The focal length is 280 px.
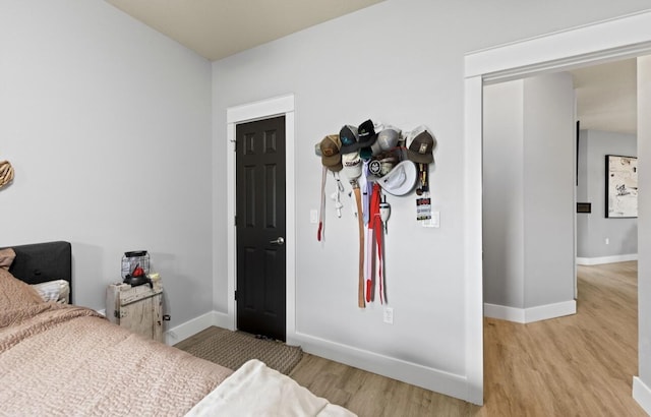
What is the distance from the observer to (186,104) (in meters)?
2.72

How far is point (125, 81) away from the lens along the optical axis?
224 centimetres

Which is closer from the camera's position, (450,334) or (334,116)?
(450,334)

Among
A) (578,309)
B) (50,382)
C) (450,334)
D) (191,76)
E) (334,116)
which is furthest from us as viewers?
(578,309)

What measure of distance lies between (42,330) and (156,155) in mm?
1640

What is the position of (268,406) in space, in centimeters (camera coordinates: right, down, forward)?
(-16, 54, 76)

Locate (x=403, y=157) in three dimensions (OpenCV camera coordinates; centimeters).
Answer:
(56, -37, 202)

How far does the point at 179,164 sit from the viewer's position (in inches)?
105

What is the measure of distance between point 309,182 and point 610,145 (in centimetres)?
705

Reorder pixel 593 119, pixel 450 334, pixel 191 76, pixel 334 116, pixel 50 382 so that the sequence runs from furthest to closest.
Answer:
1. pixel 593 119
2. pixel 191 76
3. pixel 334 116
4. pixel 450 334
5. pixel 50 382

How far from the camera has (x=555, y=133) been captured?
3.21 meters

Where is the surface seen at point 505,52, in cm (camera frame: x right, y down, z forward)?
(111, -97, 173)

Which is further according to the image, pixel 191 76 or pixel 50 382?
pixel 191 76

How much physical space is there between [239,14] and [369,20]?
40.3 inches

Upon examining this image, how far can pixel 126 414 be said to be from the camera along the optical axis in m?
0.76

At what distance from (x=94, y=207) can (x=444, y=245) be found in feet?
8.32

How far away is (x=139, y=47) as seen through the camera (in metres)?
2.34

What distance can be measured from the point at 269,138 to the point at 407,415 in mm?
2406

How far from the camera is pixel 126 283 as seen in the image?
84.0 inches

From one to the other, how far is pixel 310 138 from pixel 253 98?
31.1 inches

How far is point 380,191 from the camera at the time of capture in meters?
2.11

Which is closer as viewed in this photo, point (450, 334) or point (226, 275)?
point (450, 334)

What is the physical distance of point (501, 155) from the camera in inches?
127
